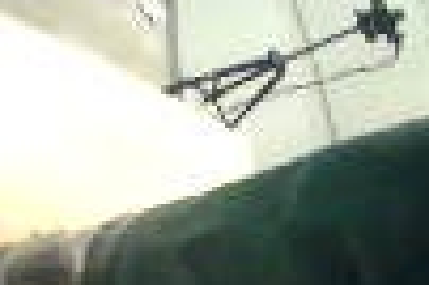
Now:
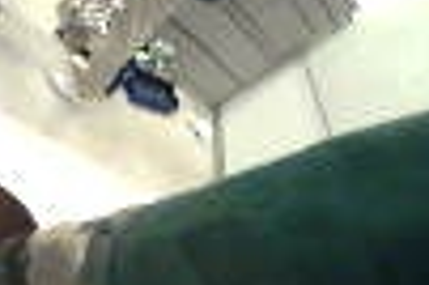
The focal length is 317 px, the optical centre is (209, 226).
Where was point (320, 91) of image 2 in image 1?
out of view
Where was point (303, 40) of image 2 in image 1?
out of view
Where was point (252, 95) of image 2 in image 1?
out of view
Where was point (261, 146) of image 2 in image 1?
[219, 26]
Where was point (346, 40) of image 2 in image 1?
out of view
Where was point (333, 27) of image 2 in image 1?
out of view
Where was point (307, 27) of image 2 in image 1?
out of view
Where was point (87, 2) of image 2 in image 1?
out of view
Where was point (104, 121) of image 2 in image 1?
[37, 6]
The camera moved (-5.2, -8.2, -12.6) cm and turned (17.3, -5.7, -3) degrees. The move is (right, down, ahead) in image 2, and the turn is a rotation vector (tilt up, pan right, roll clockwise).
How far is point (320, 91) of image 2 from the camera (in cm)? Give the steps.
Match in image 1: out of view, so can't triangulate
Depth by eye ≈ 174.9 cm
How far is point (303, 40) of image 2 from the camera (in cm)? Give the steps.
Match in image 1: out of view, so can't triangulate
Depth by eye ≈ 190.1 cm
